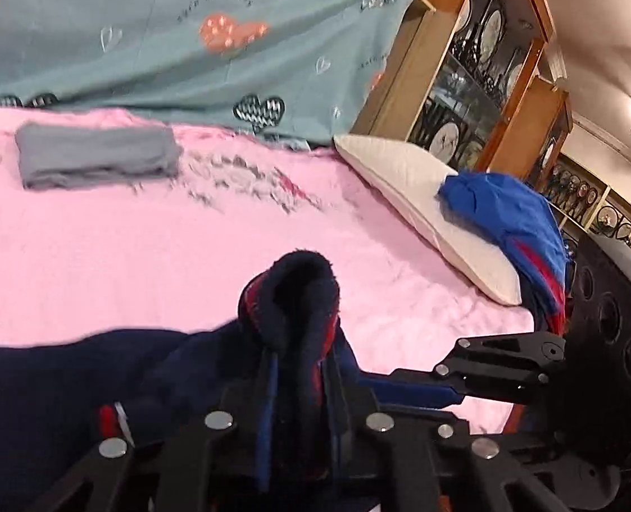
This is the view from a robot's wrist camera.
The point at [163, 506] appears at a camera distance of 0.052m.
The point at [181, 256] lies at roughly 0.370m from the camera.
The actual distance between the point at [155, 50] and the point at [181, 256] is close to 0.495m.
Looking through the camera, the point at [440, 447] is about 0.073m away.
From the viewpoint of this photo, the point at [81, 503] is 0.050m away.
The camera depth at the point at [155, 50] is 0.559m.
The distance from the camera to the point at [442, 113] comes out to 1.501m.
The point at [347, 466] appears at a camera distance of 0.068m.
